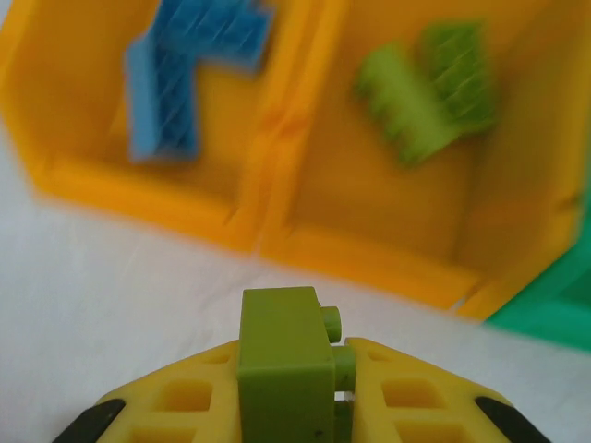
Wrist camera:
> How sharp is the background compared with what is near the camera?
Blurry and out of focus
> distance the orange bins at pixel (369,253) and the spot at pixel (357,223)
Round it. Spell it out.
five centimetres
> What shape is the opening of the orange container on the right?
It looks roughly rectangular, with straight sides.
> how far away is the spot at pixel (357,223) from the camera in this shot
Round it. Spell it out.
twenty-two centimetres
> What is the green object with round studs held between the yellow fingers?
Brick
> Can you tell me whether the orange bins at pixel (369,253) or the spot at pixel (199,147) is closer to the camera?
the orange bins at pixel (369,253)
